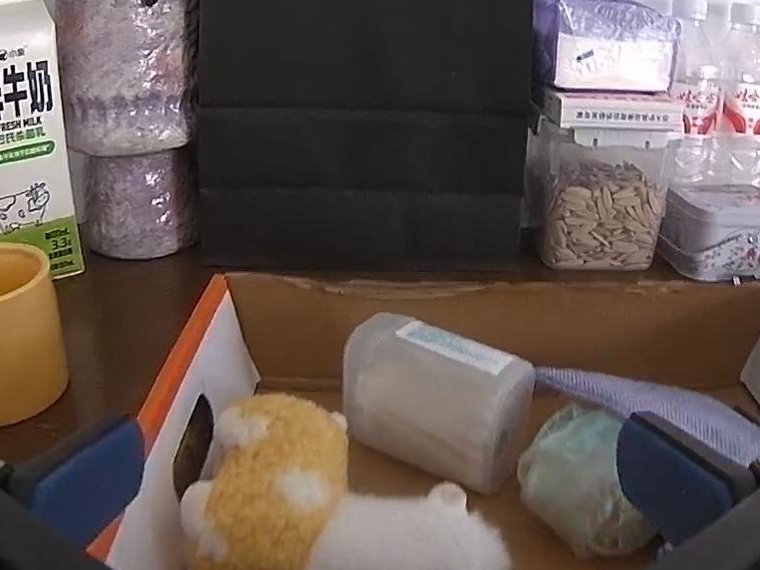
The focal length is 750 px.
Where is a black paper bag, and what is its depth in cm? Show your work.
Position in the image: (368, 60)
Edge pixels: (201, 1), (530, 8)
Span in pixels = sqrt((530 - 201)**2 + (8 - 1)**2) = 329 px
Physical span ~ 24.6 cm
Depth = focal length * physical span / span in pixels = 750 * 24.6 / 329 = 56.1 cm
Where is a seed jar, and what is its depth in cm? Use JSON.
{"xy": [602, 199], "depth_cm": 56.9}
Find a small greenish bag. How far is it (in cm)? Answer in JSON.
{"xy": [577, 483], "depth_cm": 28.0}
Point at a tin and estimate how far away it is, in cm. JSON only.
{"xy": [731, 219], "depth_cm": 56.0}
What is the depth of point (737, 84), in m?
0.62
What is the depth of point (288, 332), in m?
0.41
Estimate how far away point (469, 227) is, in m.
0.58
